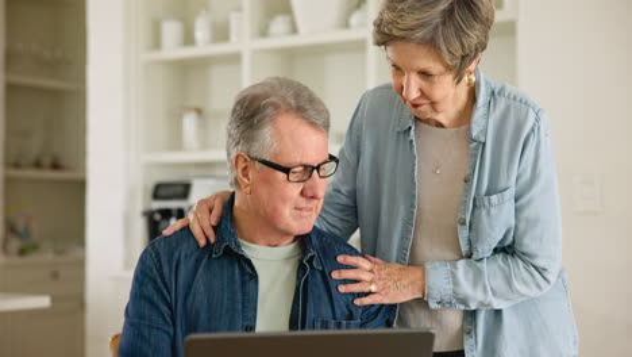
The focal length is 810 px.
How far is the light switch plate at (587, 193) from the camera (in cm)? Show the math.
Edges: (588, 173), (588, 213)
True span ≈ 13.3 cm
Span in the image = 213 - 173 = 40 px
Distance = focal length * true span / span in the image = 810 * 13.3 / 40 = 269.3 cm
